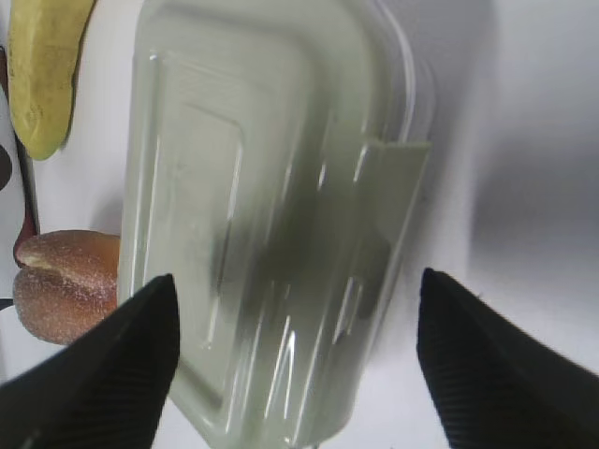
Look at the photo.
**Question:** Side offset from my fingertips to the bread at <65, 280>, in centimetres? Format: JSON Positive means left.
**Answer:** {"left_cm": 11.8}

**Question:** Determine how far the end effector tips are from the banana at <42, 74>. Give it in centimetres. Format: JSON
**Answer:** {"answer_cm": 25.8}

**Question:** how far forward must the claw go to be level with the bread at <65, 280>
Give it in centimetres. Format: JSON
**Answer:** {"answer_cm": 10.6}

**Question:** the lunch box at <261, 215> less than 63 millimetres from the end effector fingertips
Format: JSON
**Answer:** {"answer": true}

